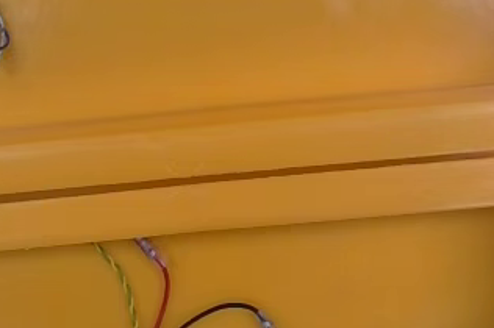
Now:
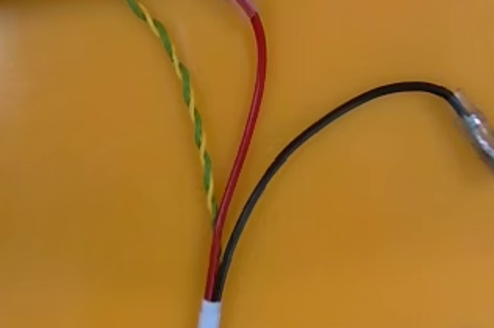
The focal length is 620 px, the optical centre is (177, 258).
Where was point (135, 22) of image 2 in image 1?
[105, 264]
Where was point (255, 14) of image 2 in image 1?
[165, 267]
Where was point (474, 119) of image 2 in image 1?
[267, 323]
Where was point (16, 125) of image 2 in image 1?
[40, 307]
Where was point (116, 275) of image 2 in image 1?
out of view
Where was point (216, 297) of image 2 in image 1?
out of view
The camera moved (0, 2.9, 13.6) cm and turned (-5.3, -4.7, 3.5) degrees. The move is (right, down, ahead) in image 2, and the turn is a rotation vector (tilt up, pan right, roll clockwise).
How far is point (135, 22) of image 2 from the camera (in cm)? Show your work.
Same point in image 1: (105, 264)
Lens distortion: small
With the camera's turn undone = (105, 264) rotated by (5.3, 4.7, -3.5) degrees = (155, 210)
Disparity in y = 210 - 22 = 188 px
Pixels from centre = 210 - 258 = -48 px
Depth = (focal length * move down - pixels from centre * move ahead) / disparity = (620 * 2.9 - (-48) * 13.6) / 188 = (1798 - (-652.8)) / 188 = 2450.8 / 188 = 13.0 cm
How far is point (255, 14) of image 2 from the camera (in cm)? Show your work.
Same point in image 1: (165, 267)
Lens distortion: small
With the camera's turn undone = (165, 267) rotated by (5.3, 4.7, -3.5) degrees = (215, 209)
Disparity in y = 209 - 14 = 195 px
Pixels from centre = 209 - 258 = -49 px
Depth = (focal length * move down - pixels from centre * move ahead) / disparity = (620 * 2.9 - (-49) * 13.6) / 195 = (1798 - (-666.4)) / 195 = 2464.4 / 195 = 12.6 cm
